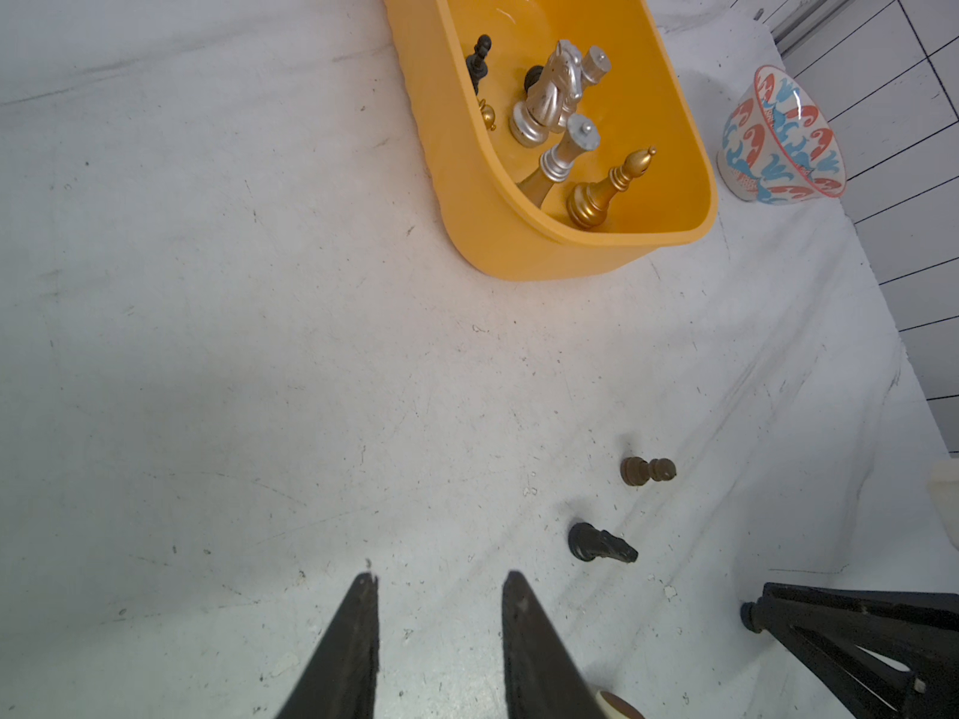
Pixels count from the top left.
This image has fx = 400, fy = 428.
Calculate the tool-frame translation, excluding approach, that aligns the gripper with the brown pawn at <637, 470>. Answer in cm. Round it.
12 centimetres to the right, then 7 centimetres down.
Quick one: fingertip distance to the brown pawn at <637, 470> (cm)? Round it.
Roughly 18 centimetres.
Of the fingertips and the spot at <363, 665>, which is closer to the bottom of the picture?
The spot at <363, 665>.
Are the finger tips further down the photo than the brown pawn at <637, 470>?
Yes.
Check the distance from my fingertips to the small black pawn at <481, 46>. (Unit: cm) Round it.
Roughly 27 centimetres.
